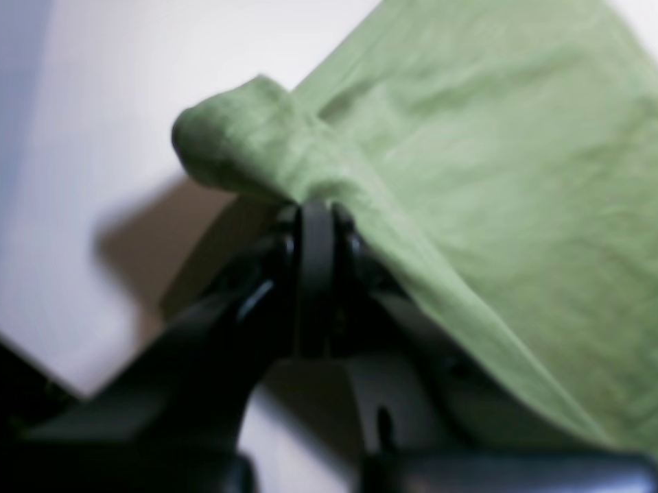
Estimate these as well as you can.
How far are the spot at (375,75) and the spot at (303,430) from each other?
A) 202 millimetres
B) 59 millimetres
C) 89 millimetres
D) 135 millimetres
A) 202 millimetres
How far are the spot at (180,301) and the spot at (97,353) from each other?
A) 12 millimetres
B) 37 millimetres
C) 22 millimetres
B) 37 millimetres
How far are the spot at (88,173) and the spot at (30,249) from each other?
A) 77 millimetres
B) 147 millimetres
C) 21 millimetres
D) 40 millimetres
D) 40 millimetres
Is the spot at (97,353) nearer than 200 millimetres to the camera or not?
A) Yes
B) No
A) Yes
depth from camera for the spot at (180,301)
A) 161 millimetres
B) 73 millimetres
A) 161 millimetres
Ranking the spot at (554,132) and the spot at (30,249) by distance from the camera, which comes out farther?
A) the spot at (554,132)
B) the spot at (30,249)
A) the spot at (554,132)
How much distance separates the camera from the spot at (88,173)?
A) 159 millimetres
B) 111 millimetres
A) 159 millimetres
